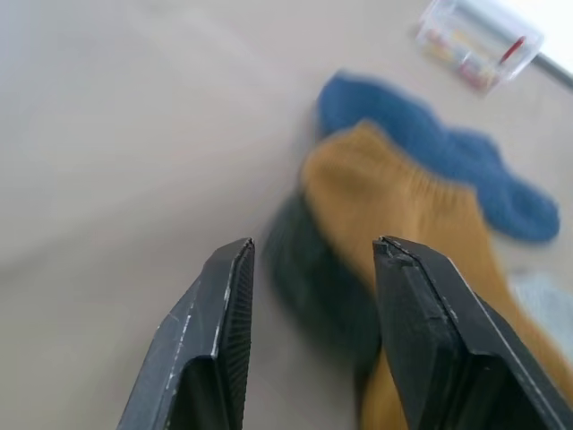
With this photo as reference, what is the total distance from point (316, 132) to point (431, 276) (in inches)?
6.10

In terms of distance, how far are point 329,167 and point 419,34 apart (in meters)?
0.314

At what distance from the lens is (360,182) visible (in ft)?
0.454

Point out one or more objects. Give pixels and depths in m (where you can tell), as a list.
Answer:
- dark green sock (313, 278)
- mustard sock (395, 206): 0.134 m

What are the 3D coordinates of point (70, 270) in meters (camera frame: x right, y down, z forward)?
(-0.071, 0.019, 0.118)

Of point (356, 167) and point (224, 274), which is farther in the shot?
point (356, 167)

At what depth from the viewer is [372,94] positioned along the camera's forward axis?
7.72 inches

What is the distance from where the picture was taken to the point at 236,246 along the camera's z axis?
3.42 inches

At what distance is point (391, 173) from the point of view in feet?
0.486

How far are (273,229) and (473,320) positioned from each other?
102mm

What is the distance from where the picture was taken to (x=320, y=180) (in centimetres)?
14.0

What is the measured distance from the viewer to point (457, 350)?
5.7 centimetres

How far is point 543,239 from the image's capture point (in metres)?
0.215

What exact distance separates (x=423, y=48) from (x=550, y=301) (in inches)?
10.81

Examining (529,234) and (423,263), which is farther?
(529,234)

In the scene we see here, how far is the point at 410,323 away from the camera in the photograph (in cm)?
6.7

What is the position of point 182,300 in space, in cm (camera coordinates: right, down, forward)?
(-1.9, 1.7, 6.8)

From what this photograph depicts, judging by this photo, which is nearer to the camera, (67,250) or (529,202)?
(67,250)
